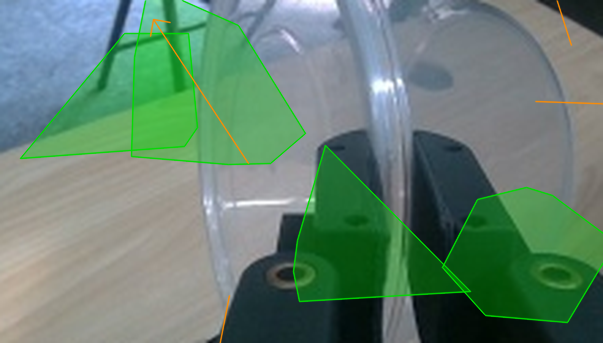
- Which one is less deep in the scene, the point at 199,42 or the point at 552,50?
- The point at 552,50.
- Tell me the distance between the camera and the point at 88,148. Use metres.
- Approximately 0.419 m.
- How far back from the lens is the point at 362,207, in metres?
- Approximately 0.084 m.
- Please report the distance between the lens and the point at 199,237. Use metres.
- Approximately 0.374 m.
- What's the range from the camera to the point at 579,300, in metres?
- Approximately 0.065 m.
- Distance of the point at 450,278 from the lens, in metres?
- Approximately 0.076 m.
